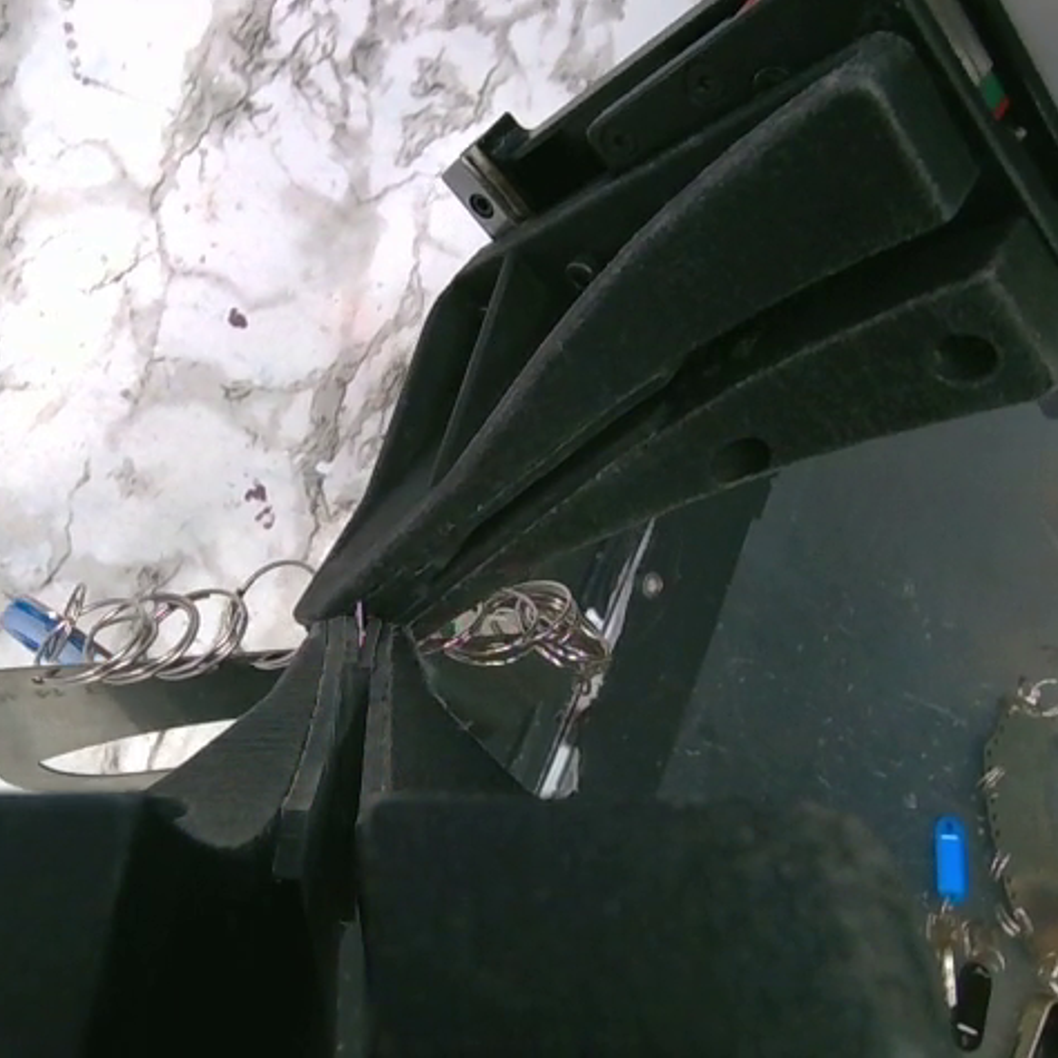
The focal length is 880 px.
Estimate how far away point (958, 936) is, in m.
0.507
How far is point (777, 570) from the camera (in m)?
0.492
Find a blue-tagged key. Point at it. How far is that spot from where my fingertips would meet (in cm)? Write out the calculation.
Where the fingertips would meet: pixel (364, 644), depth ≈ 14.9 cm
Blue-tagged key: pixel (949, 835), depth ≈ 51.6 cm
Forward = object depth - fingertip depth = 51.6 - 14.9 = 36.7 cm
Right of the fingertips ≈ 33.2 cm
Down from the fingertips ≈ 16.2 cm
Total distance = √(forward² + right² + down²) = √(36.7² + 33.2² + 16.2²) = 52.1 cm
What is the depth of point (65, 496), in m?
0.352
